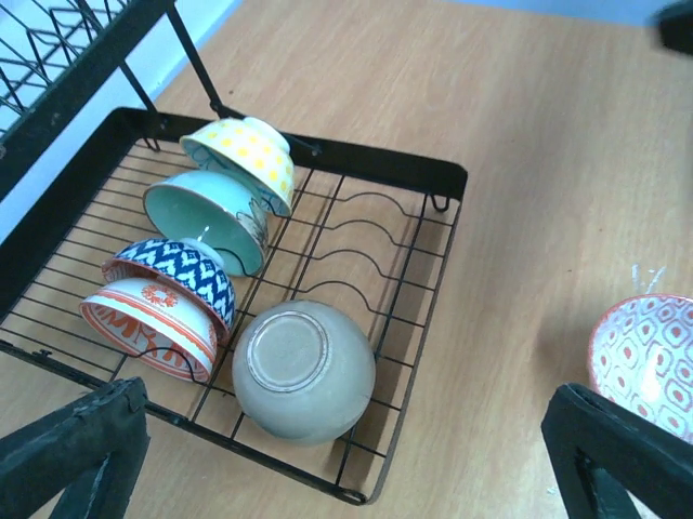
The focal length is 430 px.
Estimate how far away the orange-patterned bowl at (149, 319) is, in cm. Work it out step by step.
Physical size ≈ 9.7 cm
Opposite edges: (96, 294), (216, 353)
Apparent size = √((216 − 96)² + (353 − 294)²) = 134 px
Depth = focal length × physical size ÷ apparent size = 430 × 9.7 ÷ 134 = 31.1 cm
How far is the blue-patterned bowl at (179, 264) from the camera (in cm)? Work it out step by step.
Physical size ≈ 9.5 cm
Opposite edges: (123, 249), (234, 308)
Apparent size = √((234 − 123)² + (308 − 249)²) = 126 px
Depth = focal length × physical size ÷ apparent size = 430 × 9.5 ÷ 126 = 32.4 cm
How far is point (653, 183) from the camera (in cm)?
42.2
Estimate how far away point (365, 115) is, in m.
0.520
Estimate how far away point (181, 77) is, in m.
0.605
